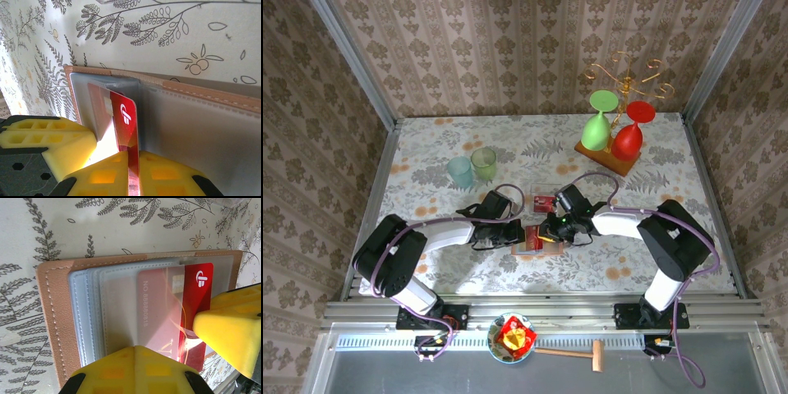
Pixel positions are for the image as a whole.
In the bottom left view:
To line the hand up with the red credit card near (199, 298), how far left or right, and how far up or down? 1.7 inches right; 1.0 inches up.
What's the forward offset of the red credit card near (199, 298) from the fingertips along the tool axis? About 1.0 inches.
